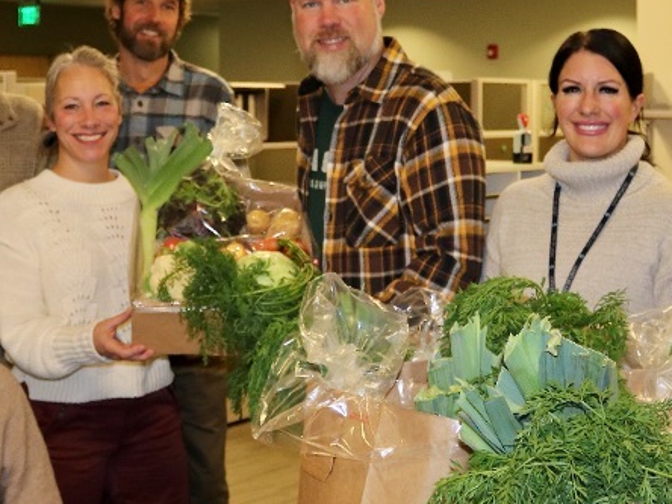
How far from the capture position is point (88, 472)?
2.76m

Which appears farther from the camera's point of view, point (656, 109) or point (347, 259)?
point (656, 109)

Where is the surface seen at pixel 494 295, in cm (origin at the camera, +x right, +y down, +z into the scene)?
(18, 5, 153)

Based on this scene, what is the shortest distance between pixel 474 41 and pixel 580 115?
39.3 ft

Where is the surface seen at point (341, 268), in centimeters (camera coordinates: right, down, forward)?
(1, 3, 247)

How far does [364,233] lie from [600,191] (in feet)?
1.44

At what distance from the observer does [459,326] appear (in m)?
1.43

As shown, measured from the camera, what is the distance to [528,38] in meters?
13.7

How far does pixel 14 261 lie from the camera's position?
8.83ft

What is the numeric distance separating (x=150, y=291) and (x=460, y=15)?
1237cm

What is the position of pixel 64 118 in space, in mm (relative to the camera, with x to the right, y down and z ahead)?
(-559, -273, 2748)

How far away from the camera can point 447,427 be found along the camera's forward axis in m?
1.25

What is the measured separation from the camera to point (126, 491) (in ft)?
9.28

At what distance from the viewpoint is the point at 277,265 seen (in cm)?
203

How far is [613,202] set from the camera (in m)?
2.32

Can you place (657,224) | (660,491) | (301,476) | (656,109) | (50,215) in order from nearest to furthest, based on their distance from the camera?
(660,491)
(301,476)
(657,224)
(50,215)
(656,109)

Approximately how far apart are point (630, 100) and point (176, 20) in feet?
5.38

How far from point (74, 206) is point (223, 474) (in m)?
1.11

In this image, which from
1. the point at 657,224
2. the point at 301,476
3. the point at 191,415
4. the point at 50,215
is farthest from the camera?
the point at 191,415

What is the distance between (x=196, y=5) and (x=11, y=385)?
14.0 metres

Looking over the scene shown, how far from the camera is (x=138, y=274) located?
2456mm

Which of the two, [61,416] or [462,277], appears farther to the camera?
[61,416]
